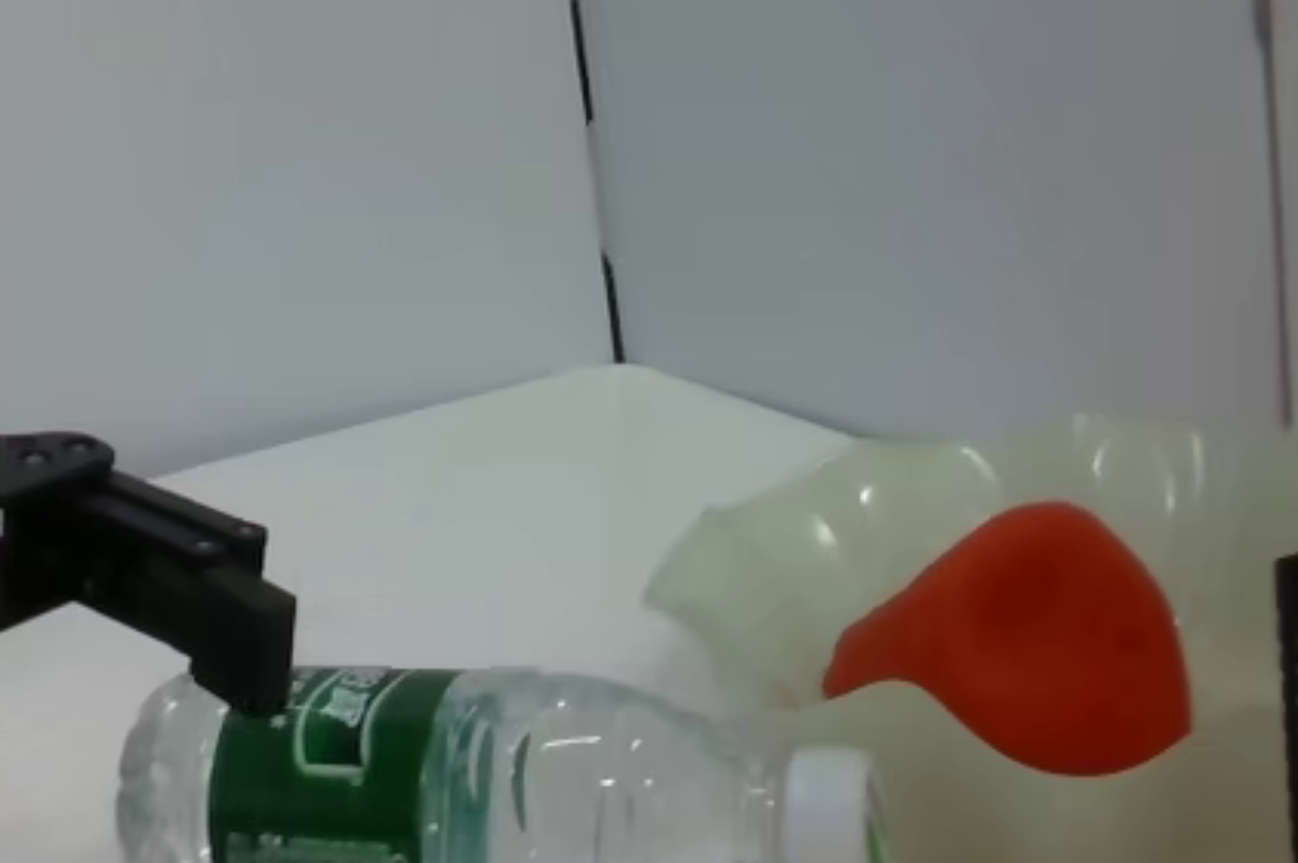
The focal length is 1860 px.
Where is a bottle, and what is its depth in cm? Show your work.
Location: (485, 809)
Endpoints: (118, 807), (877, 807)
Size in the image = 877 - 118 = 759 px
True size: about 17.7 cm
Distance from the camera = focal length * true size / size in the image = 1860 * 17.7 / 759 = 43.4 cm
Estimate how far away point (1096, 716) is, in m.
0.441
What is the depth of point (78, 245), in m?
0.837
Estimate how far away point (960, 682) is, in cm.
43.7
